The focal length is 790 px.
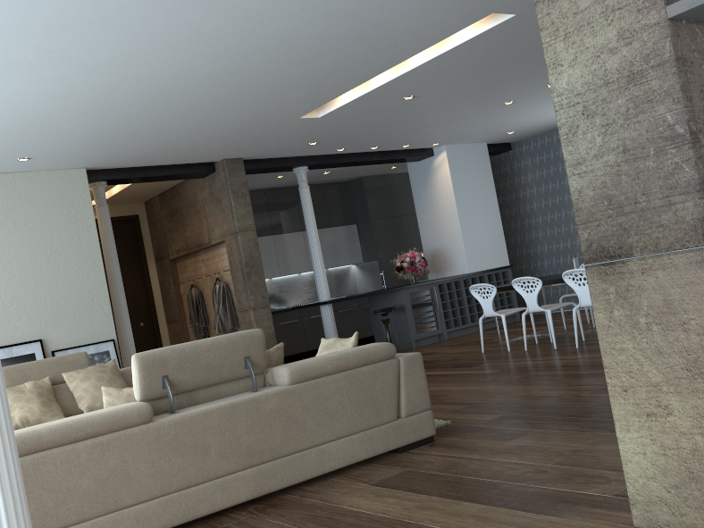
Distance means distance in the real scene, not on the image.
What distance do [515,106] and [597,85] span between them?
7836 millimetres

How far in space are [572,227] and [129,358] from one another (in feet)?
24.1

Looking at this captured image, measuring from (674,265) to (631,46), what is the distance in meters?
0.75

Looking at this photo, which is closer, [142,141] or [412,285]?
[142,141]

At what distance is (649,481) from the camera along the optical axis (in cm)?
281

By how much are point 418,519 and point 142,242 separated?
9795 millimetres

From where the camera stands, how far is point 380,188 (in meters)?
14.5

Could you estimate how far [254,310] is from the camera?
1022 centimetres

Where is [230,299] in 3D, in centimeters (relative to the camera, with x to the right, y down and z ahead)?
(-165, 49, 1078)

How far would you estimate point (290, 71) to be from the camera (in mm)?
6837

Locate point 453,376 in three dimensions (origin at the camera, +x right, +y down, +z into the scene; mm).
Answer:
(1020, 1132, 7941)

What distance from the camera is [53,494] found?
372 centimetres

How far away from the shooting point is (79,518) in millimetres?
3777

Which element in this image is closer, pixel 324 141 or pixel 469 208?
pixel 324 141

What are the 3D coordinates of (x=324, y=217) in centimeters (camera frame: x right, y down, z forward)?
(-49, -83, 1426)

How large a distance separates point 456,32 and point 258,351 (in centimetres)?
345

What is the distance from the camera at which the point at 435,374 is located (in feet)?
27.3

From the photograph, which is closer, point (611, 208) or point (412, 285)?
point (611, 208)

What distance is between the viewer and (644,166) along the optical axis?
267cm

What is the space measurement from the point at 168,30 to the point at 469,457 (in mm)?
3390

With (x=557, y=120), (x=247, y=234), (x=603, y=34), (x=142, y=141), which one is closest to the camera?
(x=603, y=34)

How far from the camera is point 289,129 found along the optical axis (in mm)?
9177

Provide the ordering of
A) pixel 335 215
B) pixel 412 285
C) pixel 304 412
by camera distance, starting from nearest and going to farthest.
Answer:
pixel 304 412
pixel 412 285
pixel 335 215
